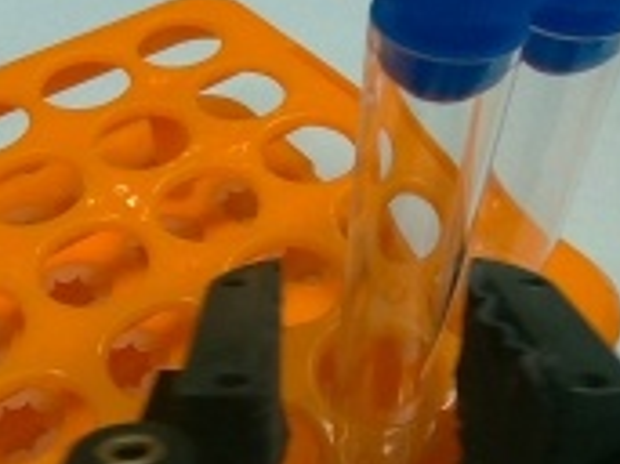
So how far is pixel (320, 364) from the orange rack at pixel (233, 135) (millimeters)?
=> Approx. 64 mm.
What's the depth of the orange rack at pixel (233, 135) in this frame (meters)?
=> Approx. 0.154 m.
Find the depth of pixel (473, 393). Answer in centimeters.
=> Approx. 9.1 cm.
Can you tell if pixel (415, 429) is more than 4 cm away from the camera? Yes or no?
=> Yes.
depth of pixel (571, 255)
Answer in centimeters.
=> Approx. 12.8 cm.
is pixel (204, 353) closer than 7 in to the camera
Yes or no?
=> Yes.
